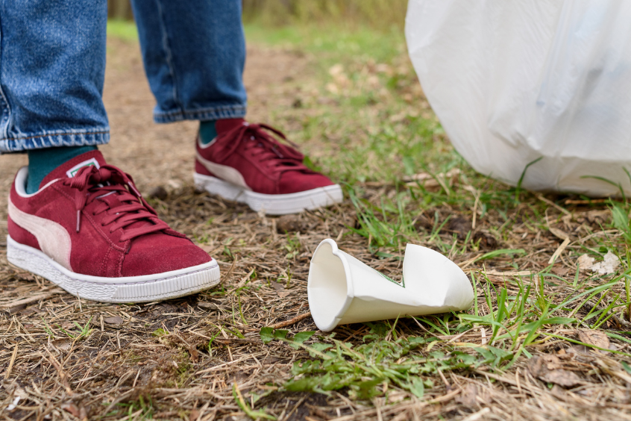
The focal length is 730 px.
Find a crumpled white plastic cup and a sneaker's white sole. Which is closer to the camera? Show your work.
Crumpled white plastic cup: at (379, 291), depth ~ 65.7 cm
Sneaker's white sole: at (118, 284), depth ~ 79.0 cm
Depths: 65.7 < 79.0
Closer to the camera: crumpled white plastic cup
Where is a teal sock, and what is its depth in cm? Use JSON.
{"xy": [49, 163], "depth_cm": 88.5}
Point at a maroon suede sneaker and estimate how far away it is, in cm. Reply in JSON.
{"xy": [101, 236], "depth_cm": 82.4}
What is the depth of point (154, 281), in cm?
78.1
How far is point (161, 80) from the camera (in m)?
1.120
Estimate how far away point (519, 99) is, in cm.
93.3
